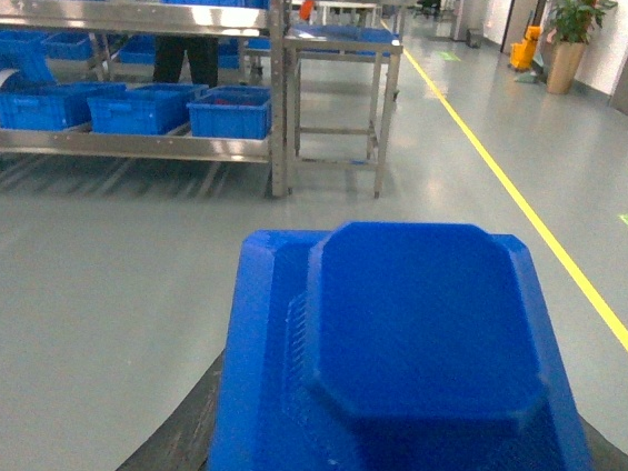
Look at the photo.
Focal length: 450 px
### How far away does the surface at <258, 268> sit from the point where this was shot in feet?
approx. 0.2 feet

### I'd like to know which is nearer the camera: the surface at <268, 131> or the surface at <278, 27>.
the surface at <278, 27>

### Estimate the true distance between the surface at <268, 131> and the surface at <117, 129>. In feet, please.
approx. 2.3 feet

### Please report the distance between the lens and the surface at <237, 123>. In feet, please.
approx. 6.8 feet

### Let me know the depth of the surface at <183, 0>. In feet, please.
approx. 5.9 feet

